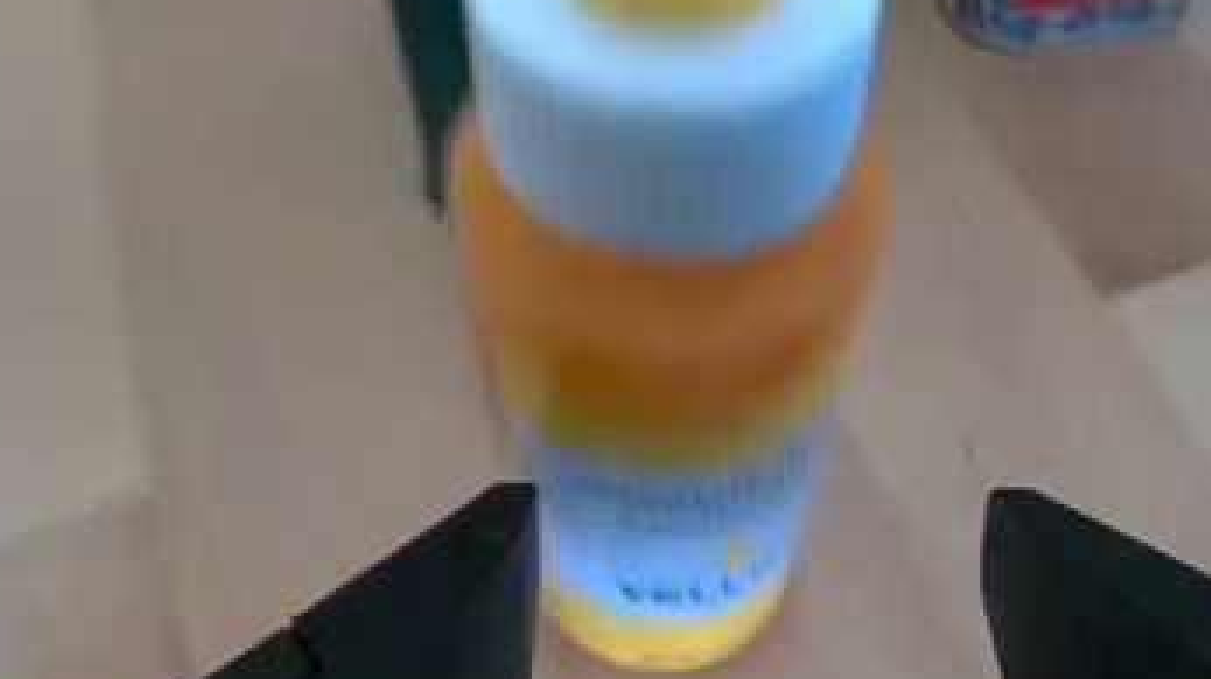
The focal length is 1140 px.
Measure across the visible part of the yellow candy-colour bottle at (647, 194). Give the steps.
Real size ≈ 3.3 cm
Opposite edges: (453, 194), (883, 194)
Size in pixels = 883 - 453 = 430 px
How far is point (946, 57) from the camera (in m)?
0.20
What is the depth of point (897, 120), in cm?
19.4
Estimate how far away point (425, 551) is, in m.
0.09
